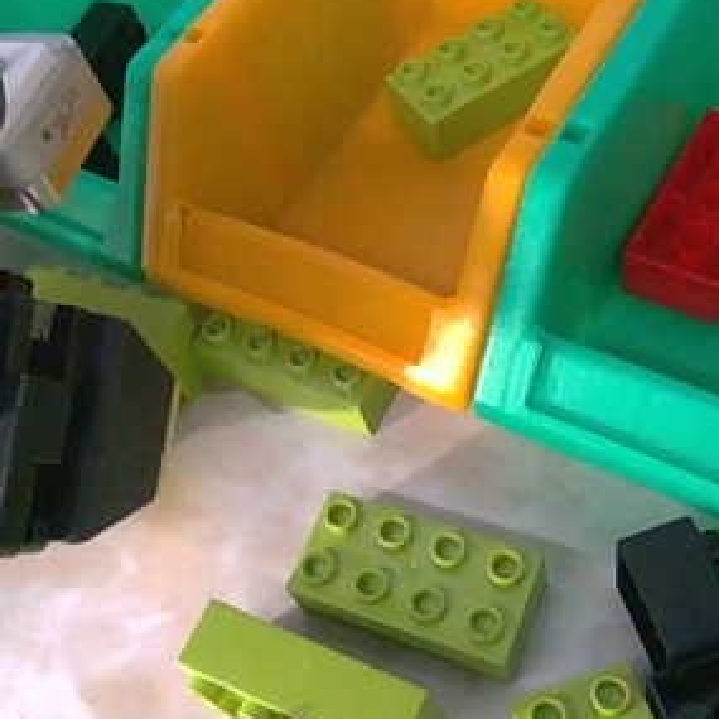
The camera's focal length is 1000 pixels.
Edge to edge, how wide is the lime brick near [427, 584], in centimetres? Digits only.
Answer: 3.3
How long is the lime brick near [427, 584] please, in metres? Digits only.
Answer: 0.064
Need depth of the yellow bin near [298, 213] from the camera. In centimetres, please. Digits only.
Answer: 35.7
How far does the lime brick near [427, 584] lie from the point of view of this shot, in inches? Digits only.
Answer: 10.4
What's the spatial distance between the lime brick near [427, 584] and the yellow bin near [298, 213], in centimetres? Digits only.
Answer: 15.7
